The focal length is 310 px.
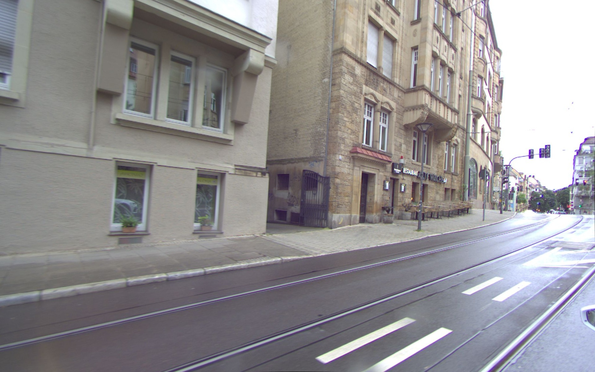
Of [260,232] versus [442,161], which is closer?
[260,232]

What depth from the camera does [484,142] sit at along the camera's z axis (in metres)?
33.8

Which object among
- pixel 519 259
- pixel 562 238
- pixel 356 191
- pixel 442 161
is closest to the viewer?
pixel 519 259

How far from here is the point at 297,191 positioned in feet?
44.9

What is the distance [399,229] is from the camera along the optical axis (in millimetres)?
11800

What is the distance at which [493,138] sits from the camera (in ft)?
130

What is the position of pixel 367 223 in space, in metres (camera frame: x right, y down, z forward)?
(2.93, 1.45, 13.18)

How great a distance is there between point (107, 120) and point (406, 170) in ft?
46.4

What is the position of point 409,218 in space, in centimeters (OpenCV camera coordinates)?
(552, 148, 1539)

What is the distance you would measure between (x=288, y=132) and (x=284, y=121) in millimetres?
585

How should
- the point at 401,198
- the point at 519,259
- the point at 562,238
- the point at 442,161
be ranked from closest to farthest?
the point at 519,259
the point at 562,238
the point at 401,198
the point at 442,161

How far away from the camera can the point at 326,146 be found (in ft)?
41.2

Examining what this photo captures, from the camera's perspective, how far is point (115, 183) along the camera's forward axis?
7.95 meters

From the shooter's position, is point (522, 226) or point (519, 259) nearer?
point (519, 259)

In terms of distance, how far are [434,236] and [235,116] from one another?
778cm

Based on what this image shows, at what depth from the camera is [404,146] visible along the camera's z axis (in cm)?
1670

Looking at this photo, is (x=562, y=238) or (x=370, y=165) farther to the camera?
(x=370, y=165)

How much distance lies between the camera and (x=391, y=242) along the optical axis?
926 cm

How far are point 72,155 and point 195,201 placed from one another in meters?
3.31

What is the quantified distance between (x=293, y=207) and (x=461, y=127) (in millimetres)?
16845

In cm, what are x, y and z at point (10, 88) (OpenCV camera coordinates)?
(-585, -193, 617)

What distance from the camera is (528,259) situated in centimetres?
695

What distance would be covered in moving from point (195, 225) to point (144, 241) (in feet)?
5.03
